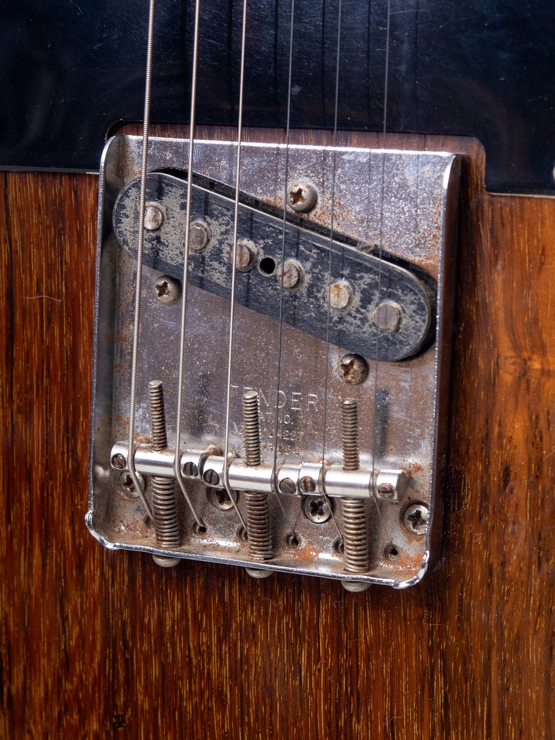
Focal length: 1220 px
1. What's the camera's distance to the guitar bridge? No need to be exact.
28 centimetres from the camera.
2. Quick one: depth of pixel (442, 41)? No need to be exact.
That's 26 centimetres.
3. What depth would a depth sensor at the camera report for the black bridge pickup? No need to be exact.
I'd estimate 28 centimetres.
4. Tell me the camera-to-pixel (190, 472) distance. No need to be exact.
About 28 centimetres.
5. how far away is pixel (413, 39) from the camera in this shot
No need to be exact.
About 27 centimetres from the camera.
